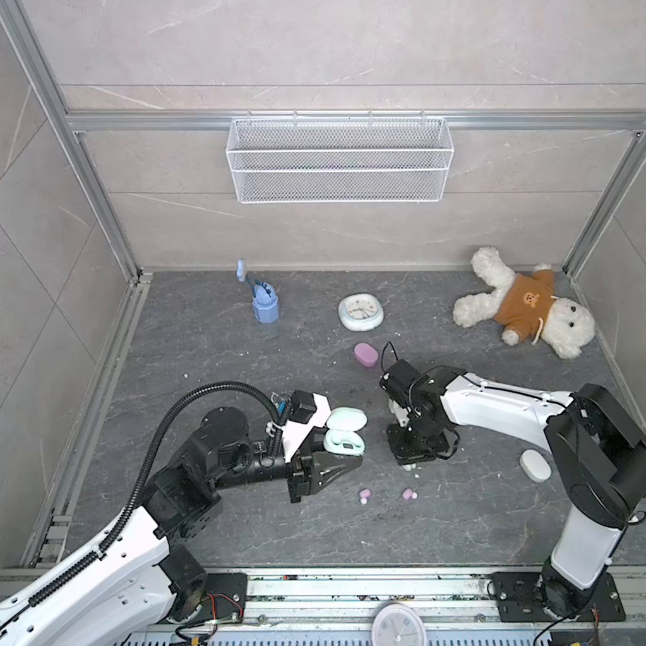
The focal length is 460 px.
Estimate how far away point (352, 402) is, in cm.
98.5
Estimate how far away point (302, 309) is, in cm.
115.1
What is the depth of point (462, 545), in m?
0.807
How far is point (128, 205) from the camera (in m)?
1.110
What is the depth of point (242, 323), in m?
1.120
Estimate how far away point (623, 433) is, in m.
0.502
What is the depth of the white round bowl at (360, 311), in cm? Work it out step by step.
True size ~ 11.1 cm
Opposite edges: (337, 311), (384, 311)
Apparent size = 384 - 337 = 47 px
Depth = focal length * true size / apparent size = 460 * 11.1 / 47 = 108.6 cm
